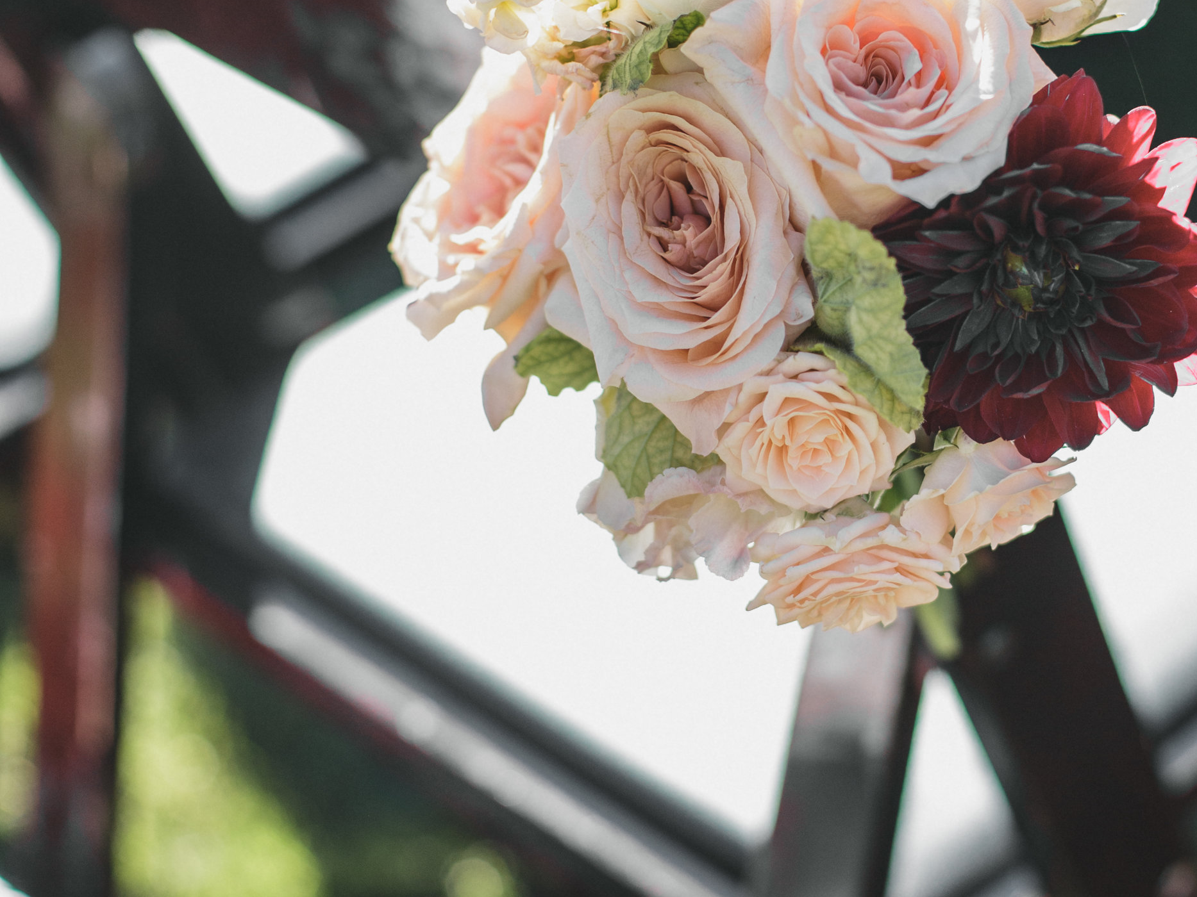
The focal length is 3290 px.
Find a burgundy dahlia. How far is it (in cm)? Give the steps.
Pixel: (1065, 277)
Edges: (974, 436), (1152, 114)
Size in the image = √((1152 − 974)² + (436 − 114)²) = 368 px
Actual size ≈ 10.2 cm
Depth = focal length × actual size ÷ size in the image = 3290 × 10.2 ÷ 368 = 91.2 cm
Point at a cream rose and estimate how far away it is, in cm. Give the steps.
Pixel: (674, 251)
Edges: (645, 88), (712, 448)
Size in the image = √((712 − 645)² + (448 − 88)²) = 366 px
Actual size ≈ 10.1 cm
Depth = focal length × actual size ÷ size in the image = 3290 × 10.1 ÷ 366 = 90.8 cm
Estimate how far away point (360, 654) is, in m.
1.357
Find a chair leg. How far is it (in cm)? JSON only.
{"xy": [83, 510], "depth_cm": 136.5}
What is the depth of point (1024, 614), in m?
1.106
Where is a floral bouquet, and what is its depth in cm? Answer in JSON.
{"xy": [789, 181], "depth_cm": 90.1}
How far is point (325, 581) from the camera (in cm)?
136.9
